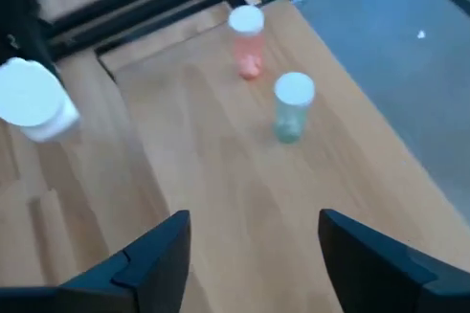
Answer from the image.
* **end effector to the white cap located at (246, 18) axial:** 16.6 centimeters
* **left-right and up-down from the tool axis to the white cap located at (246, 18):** right 0.1 centimeters, then up 8.0 centimeters
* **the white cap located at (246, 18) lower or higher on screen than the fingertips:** higher
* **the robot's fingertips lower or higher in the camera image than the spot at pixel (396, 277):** higher
